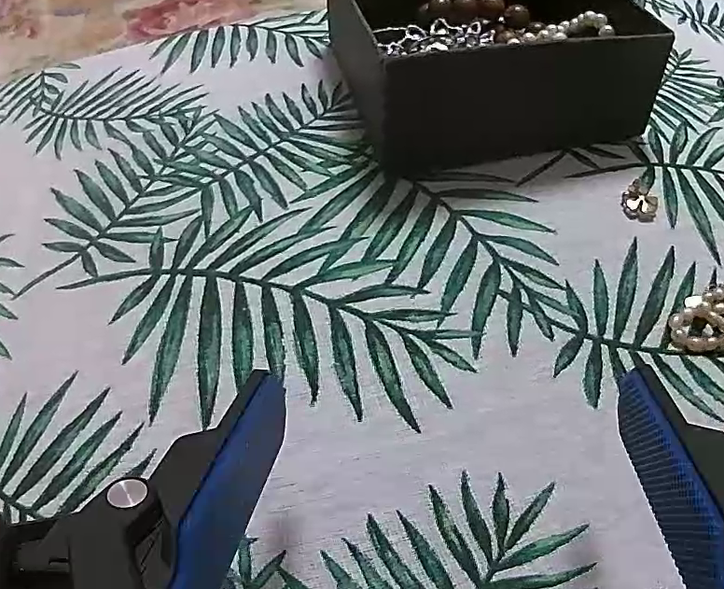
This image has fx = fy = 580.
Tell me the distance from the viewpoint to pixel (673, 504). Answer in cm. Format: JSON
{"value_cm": 8.3}

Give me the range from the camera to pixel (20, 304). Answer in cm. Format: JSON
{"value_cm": 19.8}

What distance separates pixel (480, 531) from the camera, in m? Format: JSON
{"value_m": 0.145}

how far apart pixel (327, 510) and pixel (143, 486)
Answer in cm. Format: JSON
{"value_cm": 7.9}

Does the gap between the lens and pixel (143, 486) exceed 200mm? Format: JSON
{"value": false}

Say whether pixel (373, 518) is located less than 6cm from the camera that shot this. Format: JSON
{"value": false}

